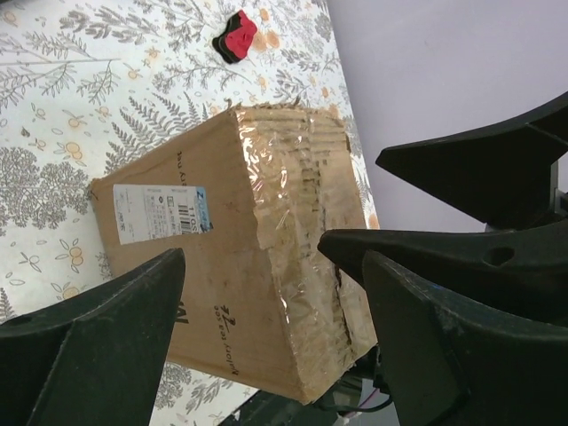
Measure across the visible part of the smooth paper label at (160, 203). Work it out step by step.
Real size ≈ 3.6 cm
Edges: (158, 185), (165, 237)
Apparent size = √((165 - 158)² + (237 - 185)²) = 52 px
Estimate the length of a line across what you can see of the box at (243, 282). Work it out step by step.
Real size ≈ 15.5 cm
Edges: (209, 120), (266, 391)
Apparent size = √((266 - 209)² + (391 - 120)²) = 277 px
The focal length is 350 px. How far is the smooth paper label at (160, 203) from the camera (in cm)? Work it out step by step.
Distance from the camera = focal length · real size / apparent size = 350 · 3.6 / 52 = 24.2 cm
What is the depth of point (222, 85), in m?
0.46
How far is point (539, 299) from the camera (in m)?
0.11
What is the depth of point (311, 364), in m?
0.19
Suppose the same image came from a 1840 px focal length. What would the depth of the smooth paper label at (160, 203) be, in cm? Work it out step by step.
Distance from the camera = focal length · real size / apparent size = 1840 · 3.6 / 52 = 127.4 cm
